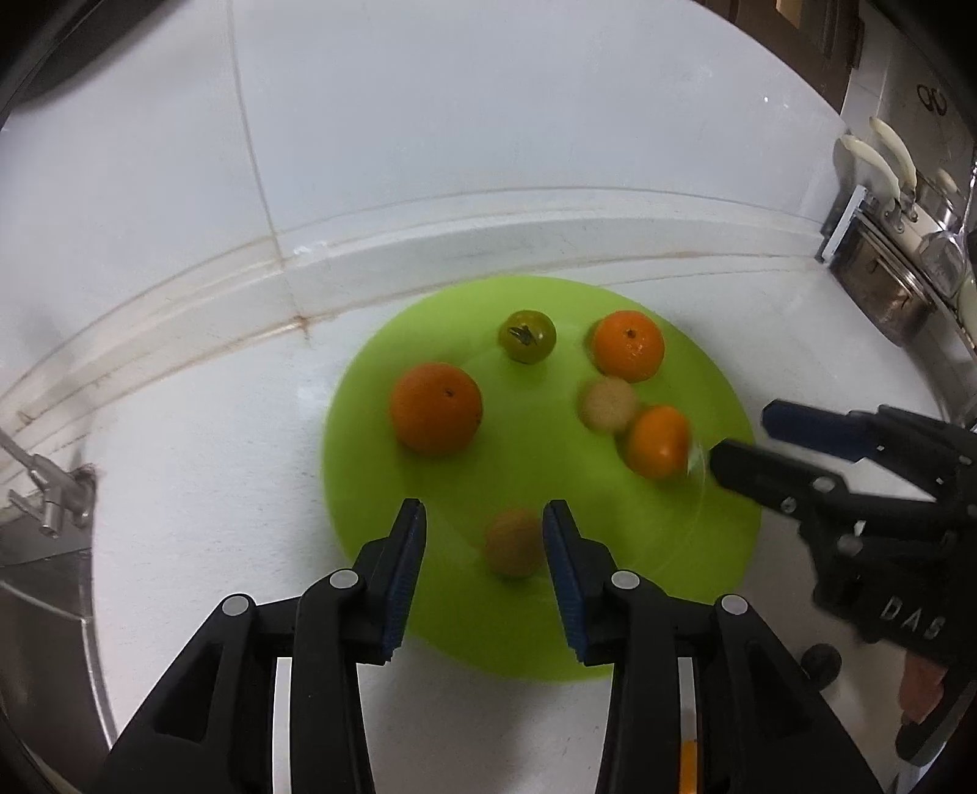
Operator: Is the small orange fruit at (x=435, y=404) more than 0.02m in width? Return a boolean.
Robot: true
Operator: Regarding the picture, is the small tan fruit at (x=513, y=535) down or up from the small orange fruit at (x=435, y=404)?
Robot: down
